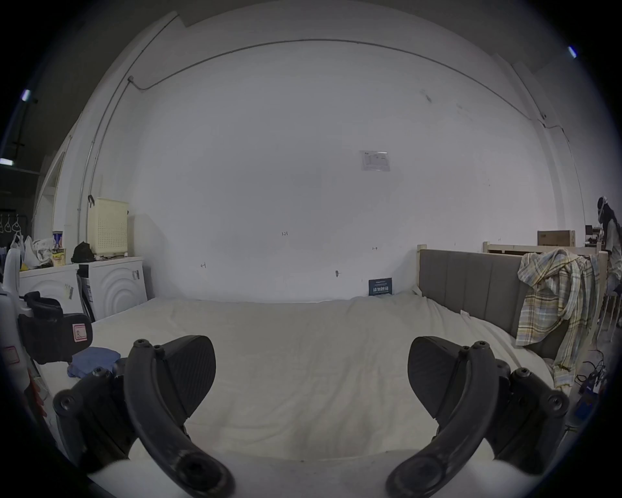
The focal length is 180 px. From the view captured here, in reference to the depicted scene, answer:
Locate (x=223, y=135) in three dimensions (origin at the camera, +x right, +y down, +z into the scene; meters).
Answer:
(-0.710, -0.921, 1.195)

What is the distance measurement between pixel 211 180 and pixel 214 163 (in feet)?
0.48

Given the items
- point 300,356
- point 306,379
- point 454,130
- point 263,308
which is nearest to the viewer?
point 306,379

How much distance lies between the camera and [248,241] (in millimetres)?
1216

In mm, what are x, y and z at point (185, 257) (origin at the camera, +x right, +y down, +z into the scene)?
(-982, 65, 1223)

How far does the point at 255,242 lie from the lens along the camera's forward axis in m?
1.22

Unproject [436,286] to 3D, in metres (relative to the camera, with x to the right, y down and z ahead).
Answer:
(0.727, 0.215, 0.892)

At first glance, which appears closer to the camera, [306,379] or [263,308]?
[306,379]

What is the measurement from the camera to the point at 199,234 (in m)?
1.22

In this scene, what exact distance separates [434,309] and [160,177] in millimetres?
2240

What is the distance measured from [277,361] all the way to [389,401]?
0.36 m

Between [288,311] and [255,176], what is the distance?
3.035 feet

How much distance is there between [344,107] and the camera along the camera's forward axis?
3.857ft

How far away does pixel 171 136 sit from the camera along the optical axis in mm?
1192

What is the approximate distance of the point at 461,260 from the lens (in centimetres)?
69.4

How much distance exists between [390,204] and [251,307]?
1.16 meters

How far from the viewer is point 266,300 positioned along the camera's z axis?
1.22 m

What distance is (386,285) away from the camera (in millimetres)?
1217

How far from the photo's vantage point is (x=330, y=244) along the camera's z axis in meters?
1.21

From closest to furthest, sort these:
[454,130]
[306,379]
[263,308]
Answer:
[306,379] < [263,308] < [454,130]

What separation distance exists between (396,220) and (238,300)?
1.25 m

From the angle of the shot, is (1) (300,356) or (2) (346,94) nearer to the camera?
(1) (300,356)
